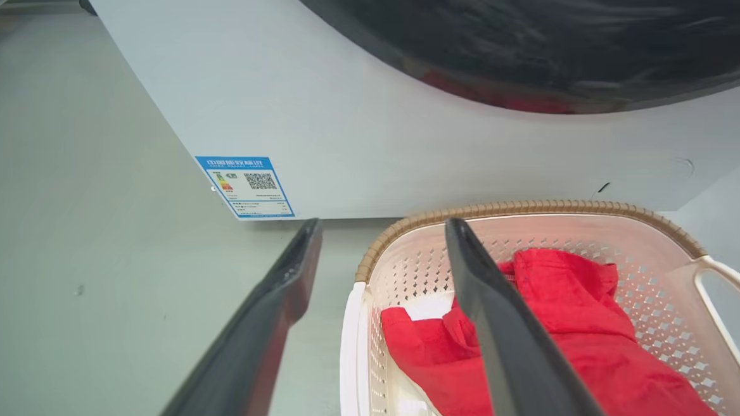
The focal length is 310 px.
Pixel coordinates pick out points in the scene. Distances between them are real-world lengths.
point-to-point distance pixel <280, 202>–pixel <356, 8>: 0.197 m
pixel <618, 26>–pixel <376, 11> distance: 0.144 m
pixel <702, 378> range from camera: 0.211 m
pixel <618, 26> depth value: 0.173 m
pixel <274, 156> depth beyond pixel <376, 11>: 0.099 m
